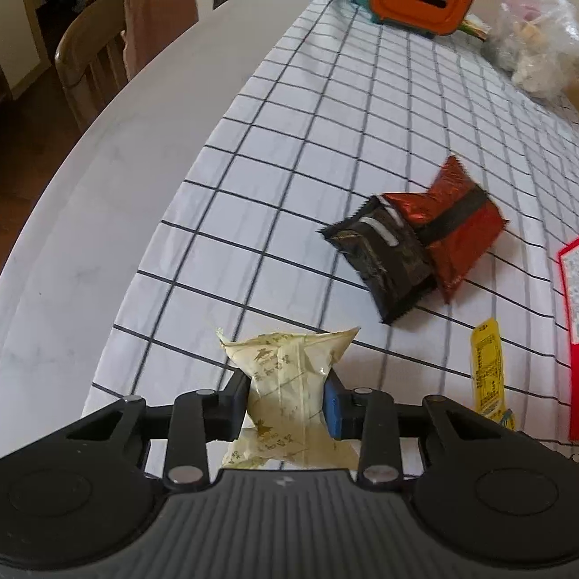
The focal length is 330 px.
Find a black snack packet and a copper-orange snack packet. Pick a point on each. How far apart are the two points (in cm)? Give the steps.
Black snack packet: at (377, 242), depth ≈ 19.1 cm
Copper-orange snack packet: at (456, 222), depth ≈ 20.3 cm
Gap across the image ≈ 6.6 cm
Depth gap = 20.3 − 19.1 = 1.2 cm
Distance = √(gap across the image² + depth gap²) = √(6.6² + 1.2²) = 6.7 cm
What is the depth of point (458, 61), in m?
0.395
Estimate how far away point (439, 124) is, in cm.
30.6
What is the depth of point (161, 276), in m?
0.200
